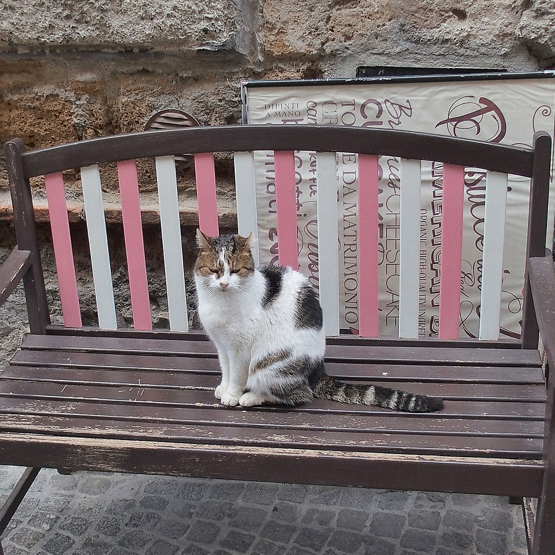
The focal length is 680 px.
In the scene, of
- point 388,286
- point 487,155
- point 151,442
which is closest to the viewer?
point 151,442

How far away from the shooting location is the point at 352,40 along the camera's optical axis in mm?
2624

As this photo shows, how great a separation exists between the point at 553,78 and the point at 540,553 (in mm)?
1523

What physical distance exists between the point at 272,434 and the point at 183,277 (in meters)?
0.79

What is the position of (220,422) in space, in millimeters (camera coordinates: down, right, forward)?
(428, -167, 1994)

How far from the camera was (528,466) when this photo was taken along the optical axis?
1778 mm

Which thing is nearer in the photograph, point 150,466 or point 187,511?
point 150,466

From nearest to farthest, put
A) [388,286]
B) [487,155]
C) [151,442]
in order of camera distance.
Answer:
[151,442] → [487,155] → [388,286]

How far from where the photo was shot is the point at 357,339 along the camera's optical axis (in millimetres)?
2464

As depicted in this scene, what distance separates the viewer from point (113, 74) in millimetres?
2754

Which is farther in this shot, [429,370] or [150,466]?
[429,370]

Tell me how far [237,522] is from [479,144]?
155 centimetres

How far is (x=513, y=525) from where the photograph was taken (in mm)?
2441

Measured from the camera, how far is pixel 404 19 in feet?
8.49

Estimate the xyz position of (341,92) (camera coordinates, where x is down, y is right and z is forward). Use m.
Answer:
(-0.66, 0.23, 2.51)

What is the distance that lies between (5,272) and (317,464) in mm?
1300

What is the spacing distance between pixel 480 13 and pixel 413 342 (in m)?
1.20

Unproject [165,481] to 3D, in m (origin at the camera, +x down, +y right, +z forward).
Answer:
(0.82, -0.45, 2.70)

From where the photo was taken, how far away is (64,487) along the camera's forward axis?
2.67m

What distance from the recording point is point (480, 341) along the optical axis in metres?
2.39

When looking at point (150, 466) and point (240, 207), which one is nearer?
point (150, 466)

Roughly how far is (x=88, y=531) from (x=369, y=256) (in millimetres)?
1415

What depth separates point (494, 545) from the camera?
235 centimetres
